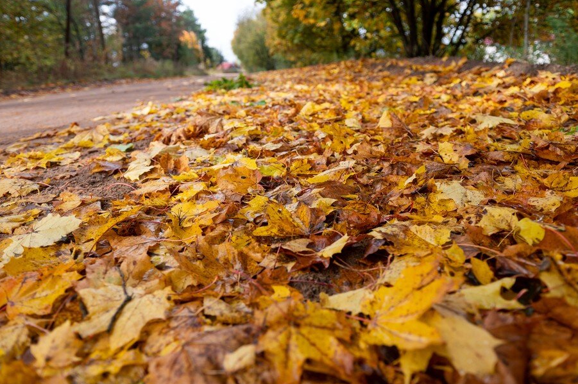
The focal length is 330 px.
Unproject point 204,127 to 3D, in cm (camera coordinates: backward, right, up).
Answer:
(-227, -58, 45)

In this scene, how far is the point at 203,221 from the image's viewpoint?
108 centimetres

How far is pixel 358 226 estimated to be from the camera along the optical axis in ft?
3.31

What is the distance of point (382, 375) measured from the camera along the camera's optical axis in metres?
0.56

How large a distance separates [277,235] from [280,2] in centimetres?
825

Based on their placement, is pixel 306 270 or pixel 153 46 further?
pixel 153 46

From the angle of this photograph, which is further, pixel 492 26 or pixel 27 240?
pixel 492 26

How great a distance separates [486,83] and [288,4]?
21.6ft

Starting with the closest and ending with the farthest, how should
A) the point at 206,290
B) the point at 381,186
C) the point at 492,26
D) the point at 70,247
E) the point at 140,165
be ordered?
the point at 206,290
the point at 70,247
the point at 381,186
the point at 140,165
the point at 492,26

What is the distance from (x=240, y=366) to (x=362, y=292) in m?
0.31

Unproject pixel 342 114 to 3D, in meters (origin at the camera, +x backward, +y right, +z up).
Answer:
(-2.46, 0.40, 0.59)

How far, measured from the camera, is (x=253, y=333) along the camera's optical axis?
0.65 meters

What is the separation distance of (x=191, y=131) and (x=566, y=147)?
2.01 m

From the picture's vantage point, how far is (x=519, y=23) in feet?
20.3

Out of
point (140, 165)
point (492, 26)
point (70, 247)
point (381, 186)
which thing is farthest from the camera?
point (492, 26)

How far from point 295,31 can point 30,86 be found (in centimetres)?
753

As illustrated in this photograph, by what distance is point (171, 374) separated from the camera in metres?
0.57

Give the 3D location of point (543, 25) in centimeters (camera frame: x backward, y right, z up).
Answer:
(-578, 456, 298)

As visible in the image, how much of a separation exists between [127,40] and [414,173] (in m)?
29.0

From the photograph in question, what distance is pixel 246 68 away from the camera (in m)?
24.7

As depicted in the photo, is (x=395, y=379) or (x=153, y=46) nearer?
(x=395, y=379)

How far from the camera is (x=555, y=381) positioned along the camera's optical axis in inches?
19.2

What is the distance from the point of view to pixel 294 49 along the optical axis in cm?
1018
